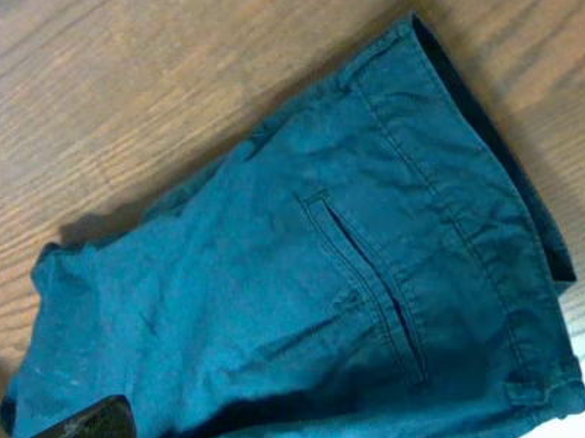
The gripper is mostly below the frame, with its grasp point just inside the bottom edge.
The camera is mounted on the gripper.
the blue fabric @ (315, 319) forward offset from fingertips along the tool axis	0.216 m.
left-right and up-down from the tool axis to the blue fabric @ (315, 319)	Left 0.036 m and down 0.107 m.
